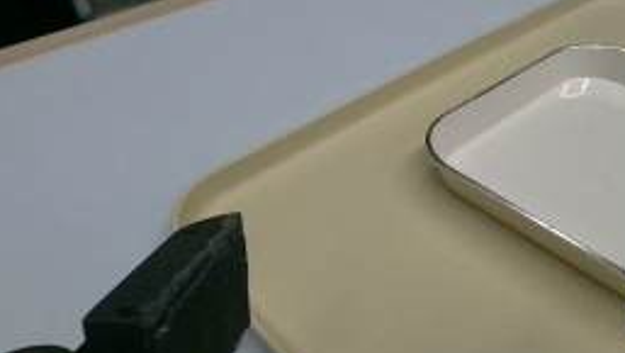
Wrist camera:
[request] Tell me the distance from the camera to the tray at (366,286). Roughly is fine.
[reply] I'd say 0.21 m.
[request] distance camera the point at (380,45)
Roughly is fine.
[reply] 0.37 m from the camera.
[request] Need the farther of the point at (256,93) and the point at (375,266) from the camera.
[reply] the point at (256,93)
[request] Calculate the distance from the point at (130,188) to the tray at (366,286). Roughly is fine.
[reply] 0.14 m or so.
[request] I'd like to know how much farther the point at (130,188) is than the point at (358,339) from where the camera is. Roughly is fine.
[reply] About 0.09 m.
